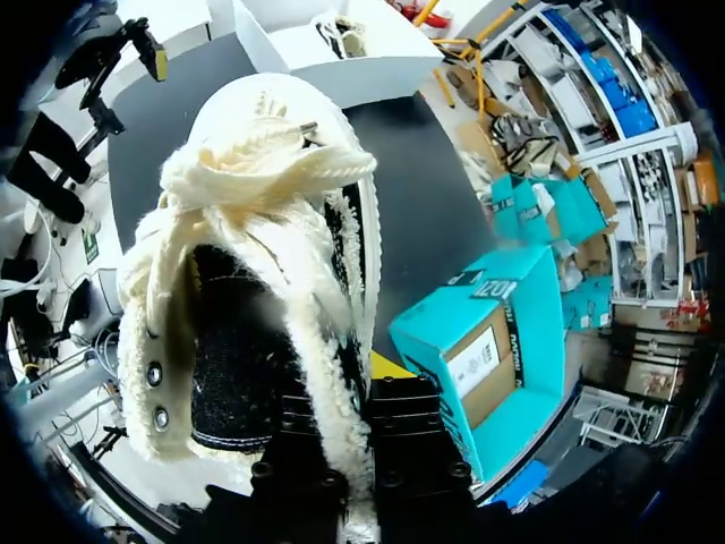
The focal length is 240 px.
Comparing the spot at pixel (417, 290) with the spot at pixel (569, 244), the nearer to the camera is the spot at pixel (417, 290).
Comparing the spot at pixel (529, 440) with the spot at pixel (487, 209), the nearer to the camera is the spot at pixel (529, 440).
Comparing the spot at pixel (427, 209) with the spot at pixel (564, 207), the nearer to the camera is the spot at pixel (427, 209).
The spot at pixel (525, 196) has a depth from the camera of 101.8 cm.
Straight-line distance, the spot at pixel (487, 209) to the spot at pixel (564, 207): 52.4 cm.
